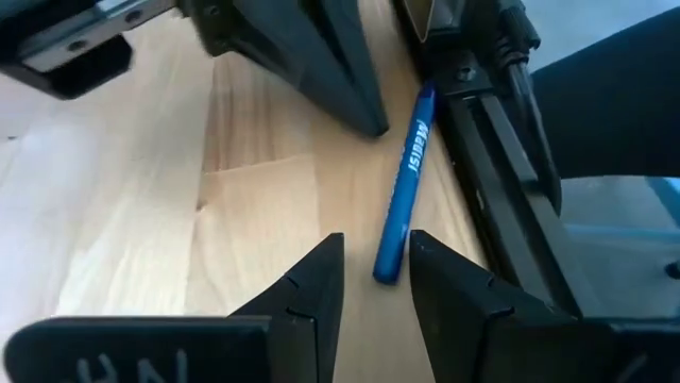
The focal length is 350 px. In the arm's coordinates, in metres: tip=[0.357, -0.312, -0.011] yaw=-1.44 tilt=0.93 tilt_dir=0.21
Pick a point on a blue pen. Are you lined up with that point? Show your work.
Blue pen: at (410, 176)
Where the gripper would land if lowered straight down: (374, 254)
Offset right in the image: about 0.013 m
Offset up in the image: about 0.024 m
Image right, in the arm's axes = (cos(yaw), sin(yaw)) = (cos(-1.44), sin(-1.44)) = (0.130, -0.991)
Image up, in the arm's axes = (-sin(yaw), cos(yaw)) = (0.991, 0.130)
Move = offset right * image right + offset up * image up = 0.013 * (0.130, -0.991) + 0.024 * (0.991, 0.130) = (0.025, -0.010) m
Goal = tip + move = (0.357, -0.312) + (0.025, -0.010) = (0.382, -0.322) m
Distance to move = sqrt(0.025^2 + (-0.010)^2) = 0.027 m
Lined up (within 0.02 m)? 0.027 >= 0.02, so no
